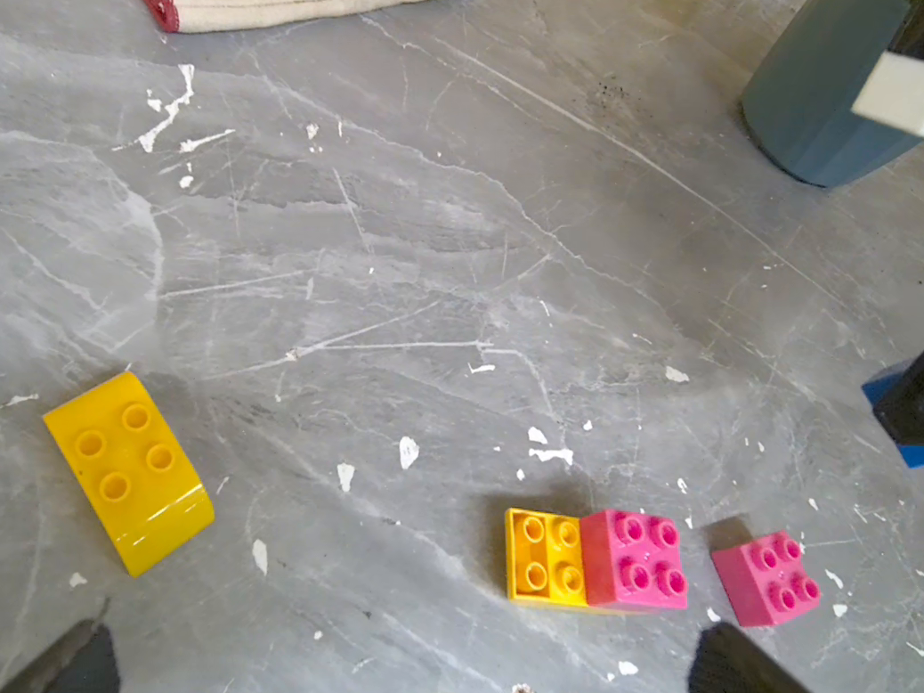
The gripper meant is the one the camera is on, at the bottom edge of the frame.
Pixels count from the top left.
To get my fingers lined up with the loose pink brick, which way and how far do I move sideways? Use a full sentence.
Centering the tool tip on the loose pink brick calls for a sideways translation of 16.4 cm to the right.
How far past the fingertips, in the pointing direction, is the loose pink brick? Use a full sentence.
For the fingertips to be even with the loose pink brick, the arm must advance 12.4 cm.
